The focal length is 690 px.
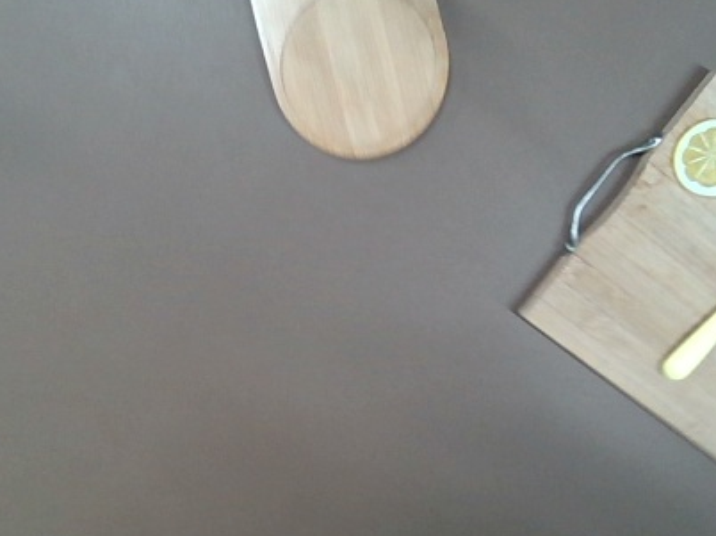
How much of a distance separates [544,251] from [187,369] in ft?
1.043

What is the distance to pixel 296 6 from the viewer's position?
1.780 feet

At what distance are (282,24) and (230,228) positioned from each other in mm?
164

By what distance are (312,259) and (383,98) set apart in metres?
0.140

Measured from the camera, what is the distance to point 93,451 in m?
0.593

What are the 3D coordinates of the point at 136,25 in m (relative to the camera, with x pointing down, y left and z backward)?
(-0.189, 0.174, -0.545)

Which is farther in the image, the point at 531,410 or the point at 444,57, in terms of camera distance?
the point at 531,410

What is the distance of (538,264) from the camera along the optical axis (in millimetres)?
588

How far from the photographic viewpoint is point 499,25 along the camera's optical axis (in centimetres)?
56.0

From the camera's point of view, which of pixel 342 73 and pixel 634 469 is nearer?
pixel 342 73

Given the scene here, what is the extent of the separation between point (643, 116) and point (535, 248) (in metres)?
0.133

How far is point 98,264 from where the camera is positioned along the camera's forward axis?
570 millimetres

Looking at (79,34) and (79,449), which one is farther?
(79,449)

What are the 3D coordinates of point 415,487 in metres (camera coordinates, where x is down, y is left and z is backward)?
(0.198, -0.052, -0.613)

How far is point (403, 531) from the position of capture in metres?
0.619

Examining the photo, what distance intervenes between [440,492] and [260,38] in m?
0.415

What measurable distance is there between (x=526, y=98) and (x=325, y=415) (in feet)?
1.020

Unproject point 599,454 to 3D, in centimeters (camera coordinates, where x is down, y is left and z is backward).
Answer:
(16.8, -21.5, -61.6)

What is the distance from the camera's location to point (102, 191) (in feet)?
1.842

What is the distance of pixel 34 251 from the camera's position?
0.565 meters

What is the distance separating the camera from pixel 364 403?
598mm
